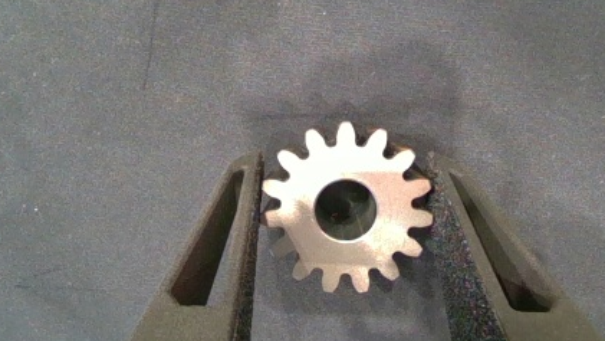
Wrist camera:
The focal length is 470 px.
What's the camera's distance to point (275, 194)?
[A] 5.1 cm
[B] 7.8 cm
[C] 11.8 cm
C

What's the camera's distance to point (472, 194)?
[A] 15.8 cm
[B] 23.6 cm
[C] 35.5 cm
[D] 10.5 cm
D

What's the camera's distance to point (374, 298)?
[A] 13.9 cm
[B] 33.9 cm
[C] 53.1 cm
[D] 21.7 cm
A

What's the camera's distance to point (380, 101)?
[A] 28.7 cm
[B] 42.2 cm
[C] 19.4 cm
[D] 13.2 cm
D

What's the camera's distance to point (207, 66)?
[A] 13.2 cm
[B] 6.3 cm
A

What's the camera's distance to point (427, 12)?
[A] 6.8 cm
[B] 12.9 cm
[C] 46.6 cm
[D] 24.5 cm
B

